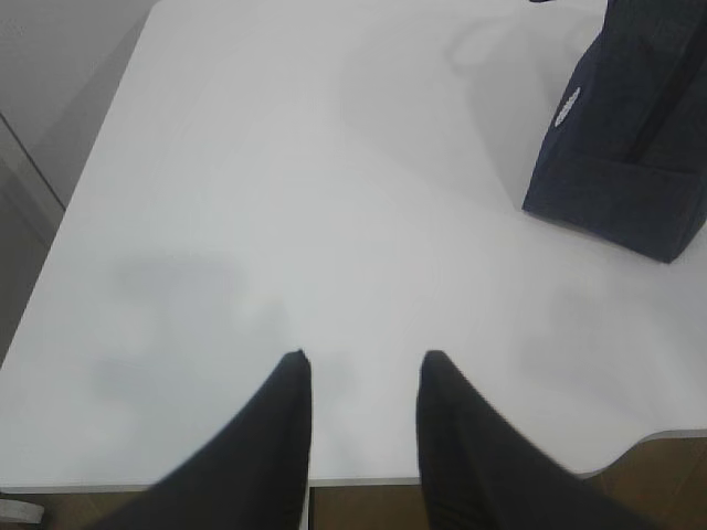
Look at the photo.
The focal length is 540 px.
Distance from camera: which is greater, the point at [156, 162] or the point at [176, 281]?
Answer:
the point at [156, 162]
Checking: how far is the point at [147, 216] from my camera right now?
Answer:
around 14.2 in
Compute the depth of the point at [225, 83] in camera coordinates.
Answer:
around 17.4 in
